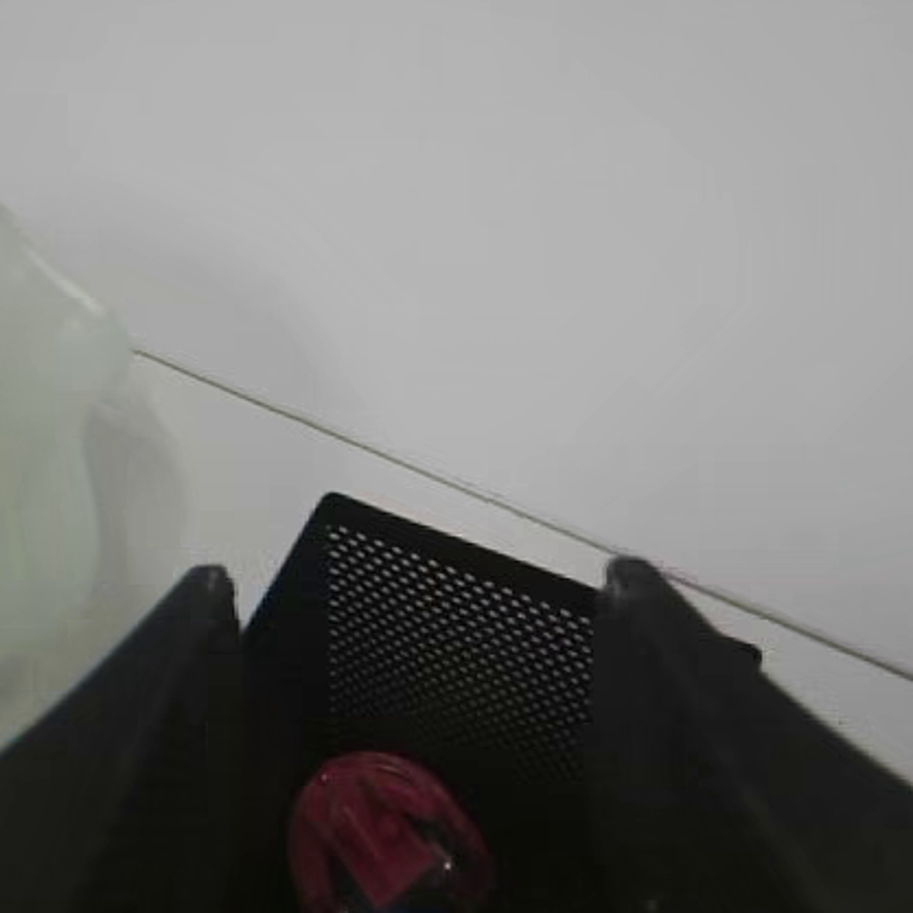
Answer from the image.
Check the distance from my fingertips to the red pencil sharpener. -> 4.5 in
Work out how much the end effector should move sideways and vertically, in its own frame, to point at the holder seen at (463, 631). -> 0.4 in right, 1.7 in down
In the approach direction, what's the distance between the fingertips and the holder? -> 1.8 in
